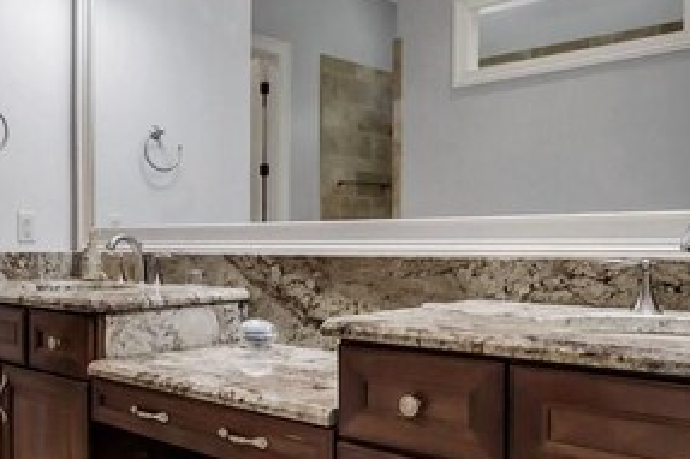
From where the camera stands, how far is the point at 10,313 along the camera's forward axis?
6.77 feet

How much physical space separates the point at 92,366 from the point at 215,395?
17.5 inches

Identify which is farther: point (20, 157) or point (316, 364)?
point (20, 157)

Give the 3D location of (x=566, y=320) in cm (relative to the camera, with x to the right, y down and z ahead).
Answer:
(41, 17, 140)

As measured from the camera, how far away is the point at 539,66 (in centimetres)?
178

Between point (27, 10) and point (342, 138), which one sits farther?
point (27, 10)

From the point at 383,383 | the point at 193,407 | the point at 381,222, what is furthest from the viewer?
the point at 381,222

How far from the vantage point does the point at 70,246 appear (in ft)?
9.29

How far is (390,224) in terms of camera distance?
1.98 m

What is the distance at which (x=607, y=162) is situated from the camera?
5.50 feet

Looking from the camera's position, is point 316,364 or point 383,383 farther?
point 316,364

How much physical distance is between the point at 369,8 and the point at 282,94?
0.38 meters

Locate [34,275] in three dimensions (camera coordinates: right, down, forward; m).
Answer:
(-1.17, 0.17, 2.66)

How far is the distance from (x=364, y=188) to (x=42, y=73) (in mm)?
1501

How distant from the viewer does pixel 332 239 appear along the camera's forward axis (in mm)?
2095

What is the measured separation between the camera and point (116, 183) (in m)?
2.73

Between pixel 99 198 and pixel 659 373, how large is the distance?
7.39 ft

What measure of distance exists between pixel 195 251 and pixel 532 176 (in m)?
1.18

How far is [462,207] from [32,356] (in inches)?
49.0

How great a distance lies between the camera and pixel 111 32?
2.75m

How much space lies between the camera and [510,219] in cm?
178

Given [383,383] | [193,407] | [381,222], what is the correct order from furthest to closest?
[381,222], [193,407], [383,383]

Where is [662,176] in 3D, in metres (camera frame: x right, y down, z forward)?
(0.66, -0.11, 1.61)
